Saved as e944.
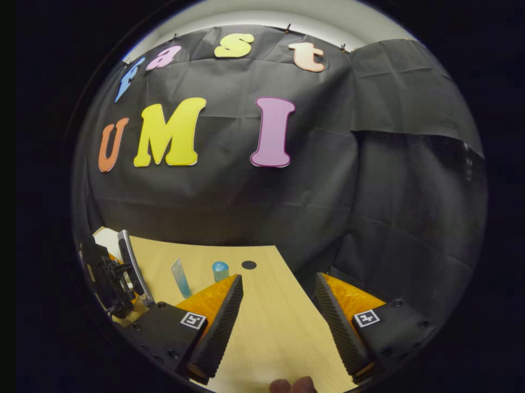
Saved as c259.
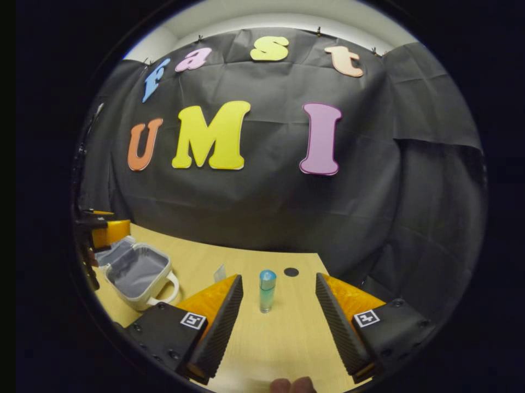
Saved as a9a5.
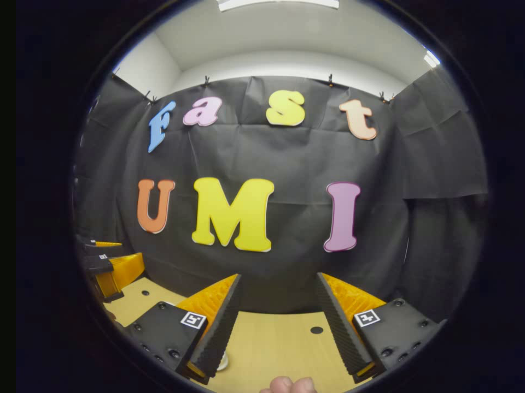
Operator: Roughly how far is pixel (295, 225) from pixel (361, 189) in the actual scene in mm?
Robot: 355
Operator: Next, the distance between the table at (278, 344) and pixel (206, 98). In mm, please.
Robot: 1444
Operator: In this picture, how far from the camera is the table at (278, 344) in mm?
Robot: 471
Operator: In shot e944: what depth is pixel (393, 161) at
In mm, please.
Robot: 692
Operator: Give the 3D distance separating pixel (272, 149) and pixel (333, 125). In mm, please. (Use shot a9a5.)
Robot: 347
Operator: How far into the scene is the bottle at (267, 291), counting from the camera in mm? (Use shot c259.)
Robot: 380
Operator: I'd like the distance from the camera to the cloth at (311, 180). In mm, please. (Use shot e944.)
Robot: 845
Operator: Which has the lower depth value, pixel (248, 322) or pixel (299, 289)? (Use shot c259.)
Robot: pixel (248, 322)
